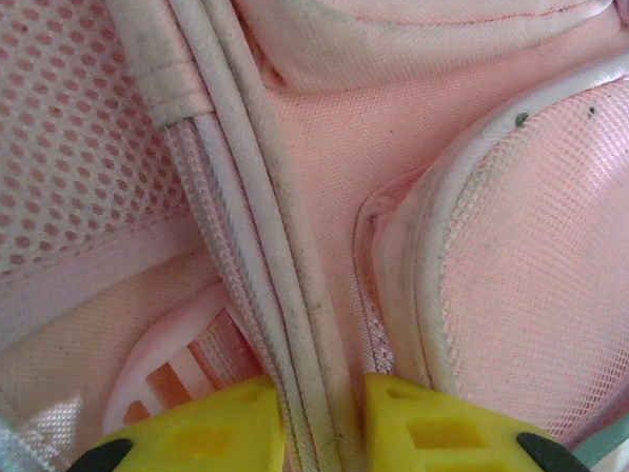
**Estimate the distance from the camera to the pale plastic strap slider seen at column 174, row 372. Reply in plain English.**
Roughly 78 mm.

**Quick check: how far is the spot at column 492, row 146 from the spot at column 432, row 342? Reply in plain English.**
The distance is about 39 mm.

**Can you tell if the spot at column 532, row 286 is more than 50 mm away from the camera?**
Yep

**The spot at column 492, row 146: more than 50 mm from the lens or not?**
Yep

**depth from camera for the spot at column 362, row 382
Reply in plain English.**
88 mm, roughly.

